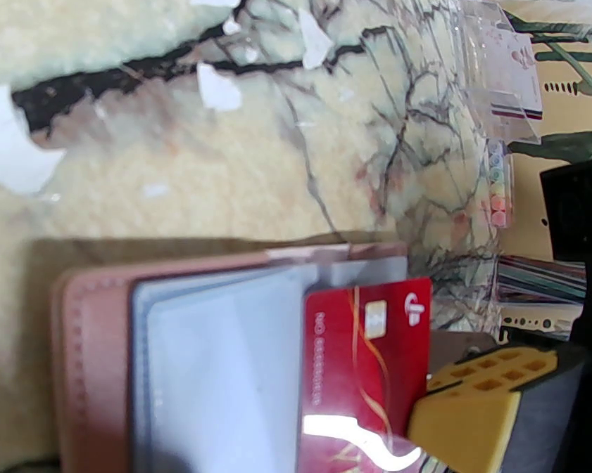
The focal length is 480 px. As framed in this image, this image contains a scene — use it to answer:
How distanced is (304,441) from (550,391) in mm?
90

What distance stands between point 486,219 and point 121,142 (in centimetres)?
42.5

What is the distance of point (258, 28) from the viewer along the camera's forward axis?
0.396 ft

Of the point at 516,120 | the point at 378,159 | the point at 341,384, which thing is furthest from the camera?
the point at 516,120

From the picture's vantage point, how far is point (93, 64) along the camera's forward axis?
77 mm

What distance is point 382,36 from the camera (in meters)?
0.204

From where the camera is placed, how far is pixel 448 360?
200 mm

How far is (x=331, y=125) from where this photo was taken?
154 millimetres

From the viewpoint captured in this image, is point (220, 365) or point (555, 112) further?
point (555, 112)

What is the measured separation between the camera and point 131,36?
0.085 metres

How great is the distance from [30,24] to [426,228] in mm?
219

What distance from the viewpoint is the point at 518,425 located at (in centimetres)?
13.5

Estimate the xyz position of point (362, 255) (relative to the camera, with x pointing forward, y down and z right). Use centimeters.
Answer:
(15.2, 0.6, 2.1)

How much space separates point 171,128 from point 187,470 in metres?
0.071

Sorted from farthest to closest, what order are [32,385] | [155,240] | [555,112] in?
[555,112]
[155,240]
[32,385]

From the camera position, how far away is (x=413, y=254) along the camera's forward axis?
0.754ft

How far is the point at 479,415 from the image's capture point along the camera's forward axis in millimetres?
139

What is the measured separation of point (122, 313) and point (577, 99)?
68.0 centimetres

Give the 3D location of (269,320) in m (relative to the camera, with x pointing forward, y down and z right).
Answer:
(0.108, 0.019, -0.006)

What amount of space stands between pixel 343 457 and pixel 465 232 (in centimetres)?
25.2

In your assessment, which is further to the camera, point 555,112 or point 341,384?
point 555,112

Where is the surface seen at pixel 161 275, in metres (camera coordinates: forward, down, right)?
(0.083, 0.007, -0.024)

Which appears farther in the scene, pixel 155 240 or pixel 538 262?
pixel 538 262
